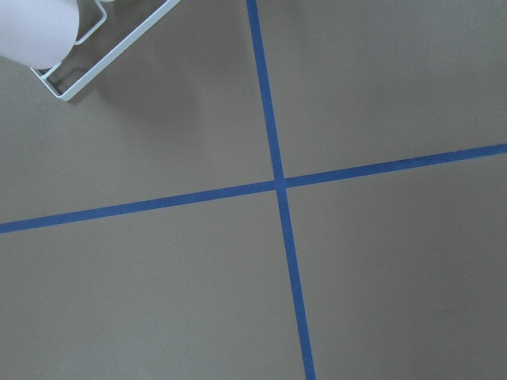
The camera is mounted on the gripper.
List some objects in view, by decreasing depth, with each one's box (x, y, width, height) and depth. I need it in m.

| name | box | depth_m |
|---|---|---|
| white wire rack | [31, 0, 149, 101] | 0.377 |
| white cup | [0, 0, 79, 69] | 0.267 |

